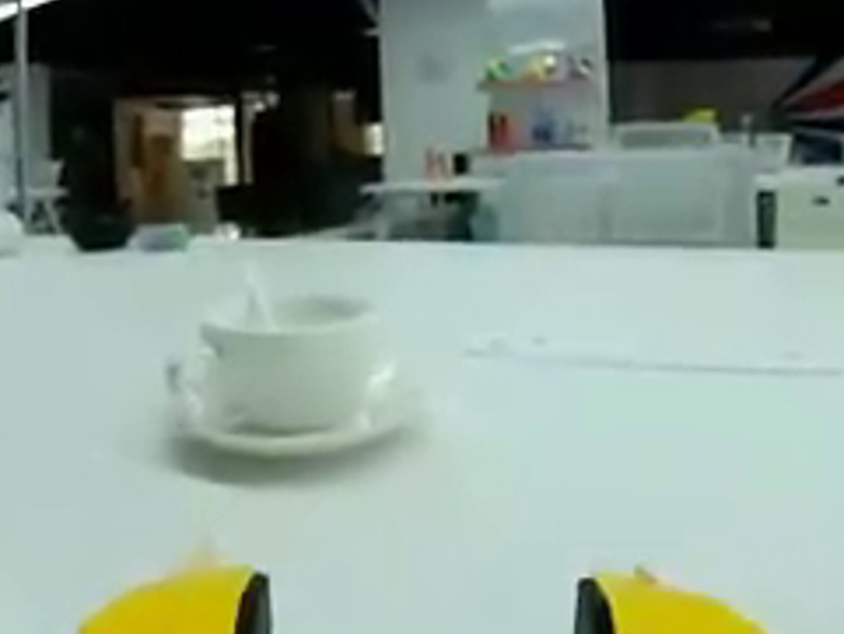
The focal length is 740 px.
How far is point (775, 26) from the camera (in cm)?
480.8
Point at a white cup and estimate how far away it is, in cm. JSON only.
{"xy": [299, 366], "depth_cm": 35.9}
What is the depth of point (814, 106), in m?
4.787
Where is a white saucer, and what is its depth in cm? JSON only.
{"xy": [376, 418], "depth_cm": 38.9}
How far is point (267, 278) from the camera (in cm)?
96.1
